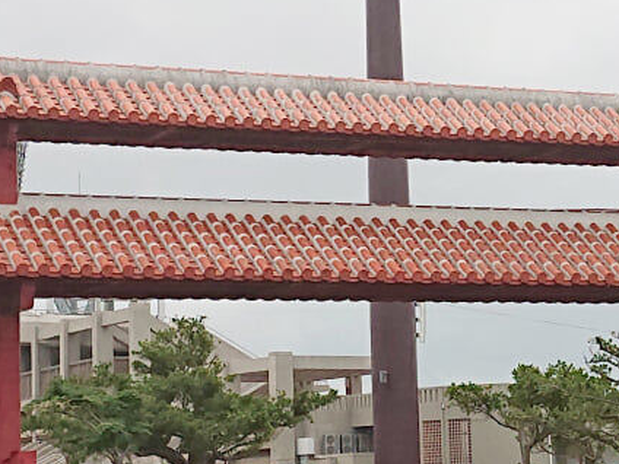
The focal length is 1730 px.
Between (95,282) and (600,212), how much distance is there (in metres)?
8.09

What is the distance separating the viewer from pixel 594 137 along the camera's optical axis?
25.4 metres

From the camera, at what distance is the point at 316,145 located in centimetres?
2473

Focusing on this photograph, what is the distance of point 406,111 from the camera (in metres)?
25.2

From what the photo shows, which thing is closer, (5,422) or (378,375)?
(5,422)

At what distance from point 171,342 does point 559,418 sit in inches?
1083

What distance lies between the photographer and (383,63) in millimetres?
74752

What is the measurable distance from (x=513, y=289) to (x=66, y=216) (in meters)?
6.28

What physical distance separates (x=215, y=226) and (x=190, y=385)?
45.7 metres

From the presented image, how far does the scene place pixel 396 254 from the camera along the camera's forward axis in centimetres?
2401

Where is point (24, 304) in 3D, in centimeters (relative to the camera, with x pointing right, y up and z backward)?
(-368, -93, -2259)

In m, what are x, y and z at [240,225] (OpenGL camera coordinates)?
(-0.96, 0.09, -24.07)

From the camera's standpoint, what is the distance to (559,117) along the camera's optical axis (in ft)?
85.1

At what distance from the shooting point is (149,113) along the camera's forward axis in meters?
23.3

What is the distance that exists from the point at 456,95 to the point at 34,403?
1910 inches

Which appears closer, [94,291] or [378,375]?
[94,291]

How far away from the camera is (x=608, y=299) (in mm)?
25814

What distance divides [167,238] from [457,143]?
15.5 feet

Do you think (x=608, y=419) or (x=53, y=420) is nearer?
(x=608, y=419)

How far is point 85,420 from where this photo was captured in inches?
2664

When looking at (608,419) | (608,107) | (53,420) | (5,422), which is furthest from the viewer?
(53,420)

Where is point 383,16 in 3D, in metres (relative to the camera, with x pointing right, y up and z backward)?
(3.25, 9.47, -75.86)

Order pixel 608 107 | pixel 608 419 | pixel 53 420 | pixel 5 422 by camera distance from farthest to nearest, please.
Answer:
pixel 53 420
pixel 608 419
pixel 608 107
pixel 5 422
